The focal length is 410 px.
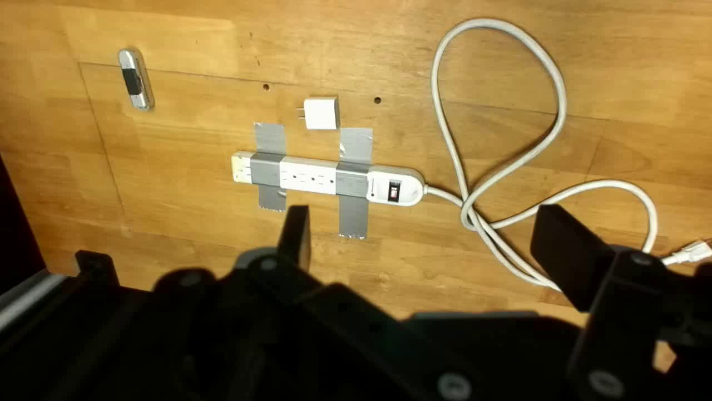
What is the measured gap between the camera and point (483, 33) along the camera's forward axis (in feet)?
1.476

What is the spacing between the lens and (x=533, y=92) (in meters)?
0.472

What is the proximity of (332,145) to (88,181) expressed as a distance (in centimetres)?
42.8

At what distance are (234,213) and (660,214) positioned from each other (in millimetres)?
577

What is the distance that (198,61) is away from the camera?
0.534m

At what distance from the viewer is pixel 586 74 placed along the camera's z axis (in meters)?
0.451

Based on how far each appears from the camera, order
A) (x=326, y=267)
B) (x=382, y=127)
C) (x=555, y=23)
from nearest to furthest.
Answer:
(x=555, y=23) → (x=382, y=127) → (x=326, y=267)

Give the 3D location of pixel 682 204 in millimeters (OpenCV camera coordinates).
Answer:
(388, 2, 487)

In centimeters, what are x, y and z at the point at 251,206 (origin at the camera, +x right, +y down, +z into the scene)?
(-16.1, 0.6, 62.2)

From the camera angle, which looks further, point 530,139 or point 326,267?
point 326,267

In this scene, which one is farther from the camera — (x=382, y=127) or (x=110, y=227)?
(x=110, y=227)

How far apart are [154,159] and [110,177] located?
98mm

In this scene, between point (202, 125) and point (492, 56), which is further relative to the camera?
point (202, 125)

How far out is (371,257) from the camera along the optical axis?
0.623 metres

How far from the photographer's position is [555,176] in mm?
509

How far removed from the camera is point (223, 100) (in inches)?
21.76

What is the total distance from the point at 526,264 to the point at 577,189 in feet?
0.391

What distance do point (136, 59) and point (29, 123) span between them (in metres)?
0.252

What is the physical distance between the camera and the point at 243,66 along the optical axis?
52.5cm

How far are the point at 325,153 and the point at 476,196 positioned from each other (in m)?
0.207

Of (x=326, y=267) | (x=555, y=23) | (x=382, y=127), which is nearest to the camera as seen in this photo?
(x=555, y=23)

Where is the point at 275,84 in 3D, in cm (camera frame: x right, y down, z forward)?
(-10.5, -15.3, 52.6)

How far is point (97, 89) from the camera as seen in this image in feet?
1.925
